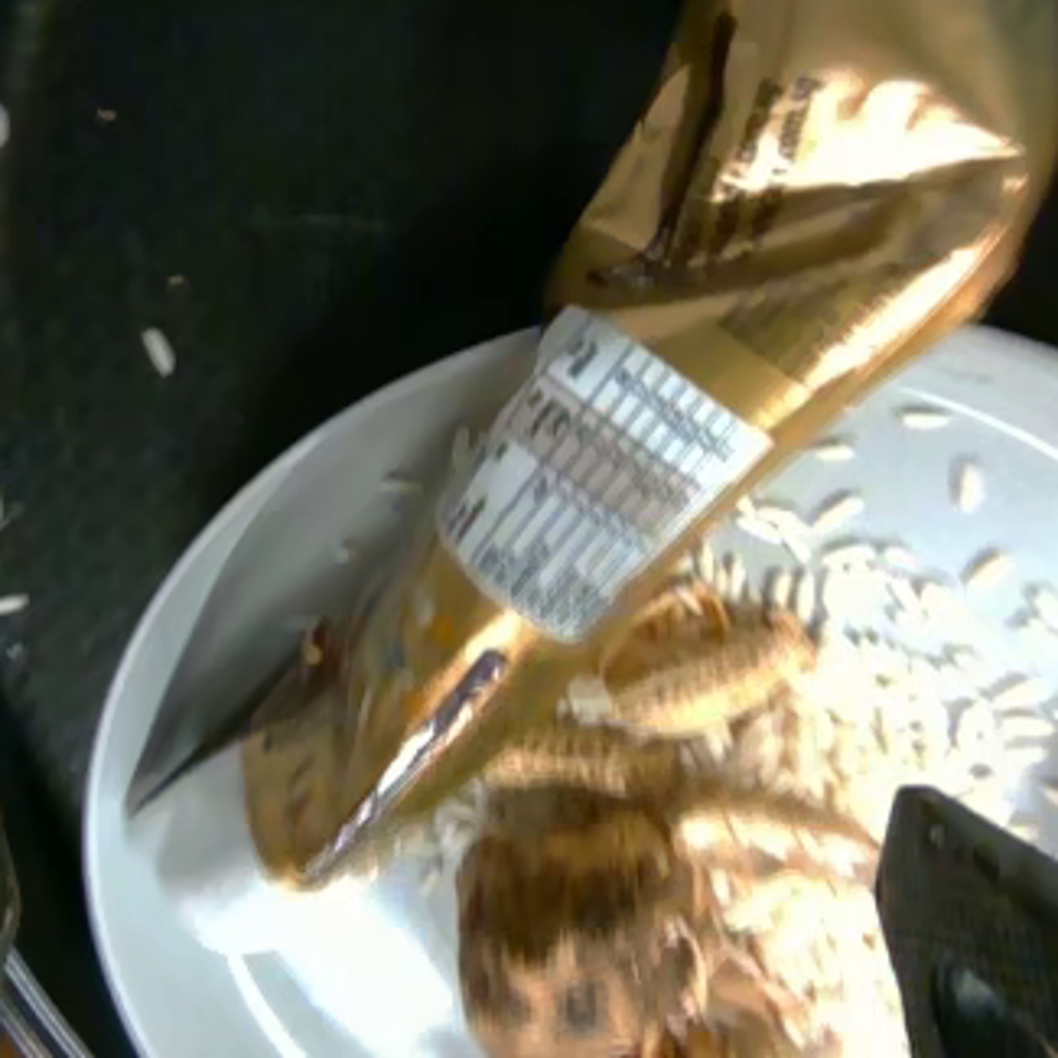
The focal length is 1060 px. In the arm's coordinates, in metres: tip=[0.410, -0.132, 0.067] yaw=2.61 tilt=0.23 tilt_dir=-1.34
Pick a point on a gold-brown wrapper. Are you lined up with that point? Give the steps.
Gold-brown wrapper: pixel (795, 239)
Where the gripper would land: (490, 685)
Gap right in the picture ≈ 0.030 m
Gap up in the picture ≈ 0.051 m
Picture right, in the arm's axes = (cos(yaw), sin(yaw)) = (cos(2.61), sin(2.61)) = (-0.862, 0.507)
Picture up, in the arm's axes = (-sin(yaw), cos(yaw)) = (-0.507, -0.862)
Move = gap right × picture right + gap up × picture up = 0.030 × (-0.862, 0.507) + 0.051 × (-0.507, -0.862) = (-0.052, -0.029) m
New position = tip + move = (0.410, -0.132) + (-0.052, -0.029) = (0.358, -0.161) m
Distance to move = √((-0.052)² + (-0.029)²) = 0.060 m
Lined up (within 0.02 m)? 0.060 ≥ 0.02, so no
